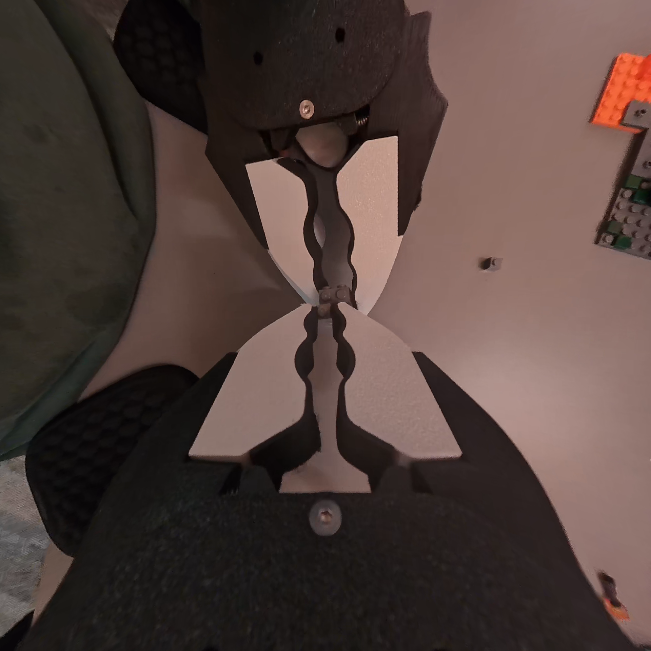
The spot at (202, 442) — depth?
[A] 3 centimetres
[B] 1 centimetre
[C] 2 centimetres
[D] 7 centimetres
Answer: D
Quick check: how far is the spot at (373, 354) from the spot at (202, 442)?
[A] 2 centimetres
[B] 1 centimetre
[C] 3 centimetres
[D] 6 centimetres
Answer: D
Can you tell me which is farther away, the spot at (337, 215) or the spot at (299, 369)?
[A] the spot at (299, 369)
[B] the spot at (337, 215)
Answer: B
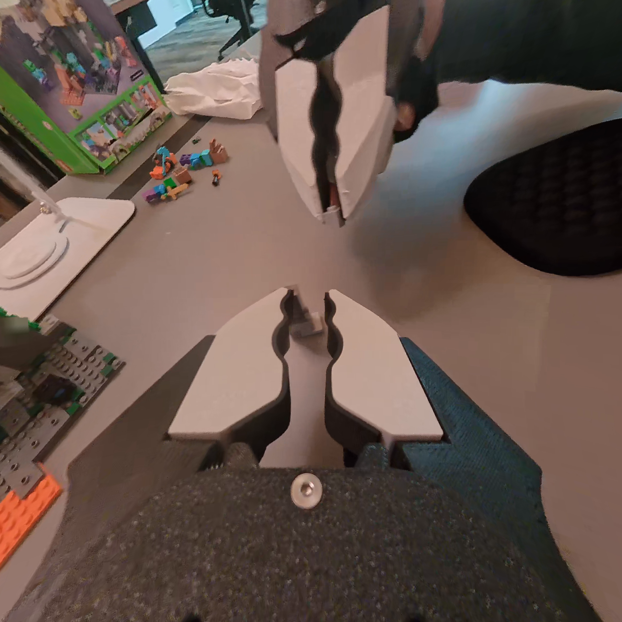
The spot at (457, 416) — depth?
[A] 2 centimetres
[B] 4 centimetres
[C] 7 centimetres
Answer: C
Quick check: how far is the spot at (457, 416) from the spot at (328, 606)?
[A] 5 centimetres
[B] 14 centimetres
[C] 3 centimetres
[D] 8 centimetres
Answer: A
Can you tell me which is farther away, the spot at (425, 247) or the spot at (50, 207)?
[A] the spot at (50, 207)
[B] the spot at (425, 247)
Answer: A
